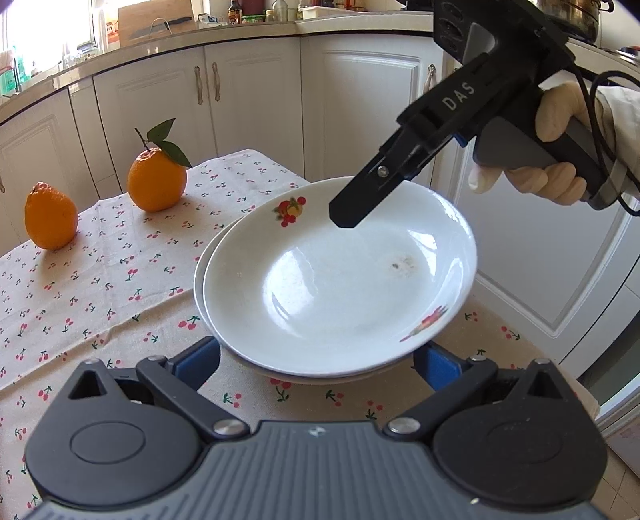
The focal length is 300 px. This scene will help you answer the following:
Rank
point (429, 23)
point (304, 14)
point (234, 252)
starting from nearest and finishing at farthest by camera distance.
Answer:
point (234, 252), point (429, 23), point (304, 14)

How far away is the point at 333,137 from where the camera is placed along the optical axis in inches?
40.40

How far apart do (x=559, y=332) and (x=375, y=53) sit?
2.995ft

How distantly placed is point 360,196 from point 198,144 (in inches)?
39.42

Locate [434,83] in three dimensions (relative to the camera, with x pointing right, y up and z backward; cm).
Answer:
(28.7, 45.5, -58.6)

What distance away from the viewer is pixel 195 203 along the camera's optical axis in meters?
0.359

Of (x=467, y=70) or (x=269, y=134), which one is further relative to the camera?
(x=269, y=134)

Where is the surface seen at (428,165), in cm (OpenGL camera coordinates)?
(30.5, 28.4, -74.6)

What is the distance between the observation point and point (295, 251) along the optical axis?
0.207 meters

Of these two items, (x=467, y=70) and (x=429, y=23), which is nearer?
(x=467, y=70)

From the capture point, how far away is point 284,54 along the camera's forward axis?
2.951 feet

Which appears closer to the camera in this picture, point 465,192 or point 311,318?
point 311,318

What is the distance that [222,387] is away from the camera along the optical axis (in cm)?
17.6

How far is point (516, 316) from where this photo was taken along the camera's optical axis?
68.5cm

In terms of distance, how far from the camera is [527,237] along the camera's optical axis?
58.2cm

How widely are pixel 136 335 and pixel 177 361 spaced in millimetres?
140

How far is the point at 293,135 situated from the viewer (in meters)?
1.149

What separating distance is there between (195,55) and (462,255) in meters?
1.022

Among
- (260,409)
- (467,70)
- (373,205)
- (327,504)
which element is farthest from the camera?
(260,409)

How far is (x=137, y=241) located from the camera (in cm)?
29.9

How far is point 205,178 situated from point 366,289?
34.5 cm

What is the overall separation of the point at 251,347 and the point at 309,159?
3.919ft

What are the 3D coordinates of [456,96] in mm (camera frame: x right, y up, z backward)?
(57, 71, -98)
